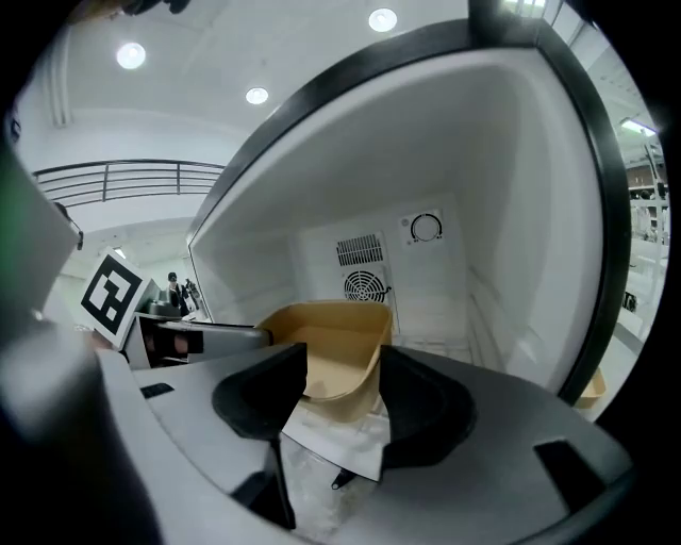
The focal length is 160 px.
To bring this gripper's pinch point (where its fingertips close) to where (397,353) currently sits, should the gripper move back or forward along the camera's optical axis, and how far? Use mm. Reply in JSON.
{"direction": "back", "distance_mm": 28}

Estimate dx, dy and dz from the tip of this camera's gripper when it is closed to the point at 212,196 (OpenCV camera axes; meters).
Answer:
(-0.109, -0.117, 0.008)

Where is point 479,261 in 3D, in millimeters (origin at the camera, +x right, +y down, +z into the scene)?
(139, -6, 133)

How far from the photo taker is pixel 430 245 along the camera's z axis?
0.22 metres

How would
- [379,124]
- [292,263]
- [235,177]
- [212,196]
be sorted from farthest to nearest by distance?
[292,263] > [212,196] > [235,177] > [379,124]

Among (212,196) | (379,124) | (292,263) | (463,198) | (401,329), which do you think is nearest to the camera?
(379,124)

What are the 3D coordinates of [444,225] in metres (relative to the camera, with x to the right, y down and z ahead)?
(0.148, -0.061, 0.204)

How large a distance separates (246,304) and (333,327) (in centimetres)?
20.4

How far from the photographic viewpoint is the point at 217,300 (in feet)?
0.76

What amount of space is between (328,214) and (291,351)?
0.21 meters

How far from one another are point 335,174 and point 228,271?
10.13 inches

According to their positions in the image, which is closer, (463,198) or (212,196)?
(212,196)

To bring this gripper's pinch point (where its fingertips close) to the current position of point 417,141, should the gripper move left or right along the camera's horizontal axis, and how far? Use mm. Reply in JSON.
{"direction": "right", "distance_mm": 48}

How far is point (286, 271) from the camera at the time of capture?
0.36 m

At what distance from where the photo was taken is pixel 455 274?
21.1 centimetres

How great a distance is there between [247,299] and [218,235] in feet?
0.47

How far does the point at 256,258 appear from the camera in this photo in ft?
0.99

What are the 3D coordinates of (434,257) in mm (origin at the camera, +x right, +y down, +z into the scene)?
(142, -16, 224)

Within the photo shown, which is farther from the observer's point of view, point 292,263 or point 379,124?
point 292,263

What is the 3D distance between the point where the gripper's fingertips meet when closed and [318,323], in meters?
0.07

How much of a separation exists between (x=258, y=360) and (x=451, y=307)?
27.0 centimetres

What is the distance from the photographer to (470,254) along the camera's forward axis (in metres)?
0.17

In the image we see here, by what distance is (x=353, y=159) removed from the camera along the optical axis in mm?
84

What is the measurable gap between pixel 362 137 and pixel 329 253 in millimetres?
263

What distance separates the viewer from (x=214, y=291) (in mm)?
228

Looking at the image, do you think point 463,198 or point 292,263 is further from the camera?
point 292,263

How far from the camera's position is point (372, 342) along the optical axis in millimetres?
139
